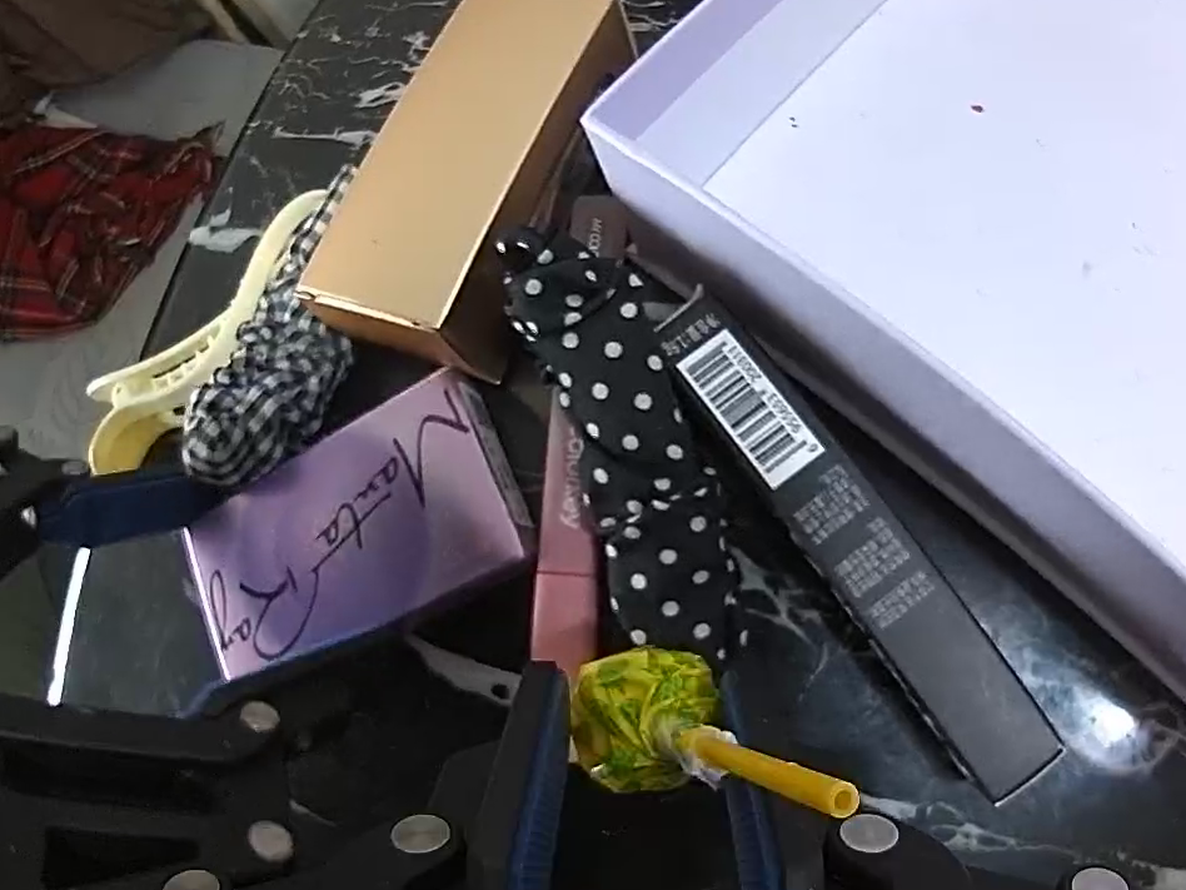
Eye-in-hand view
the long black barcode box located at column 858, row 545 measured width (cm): 1.7
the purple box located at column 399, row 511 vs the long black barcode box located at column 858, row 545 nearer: long black barcode box
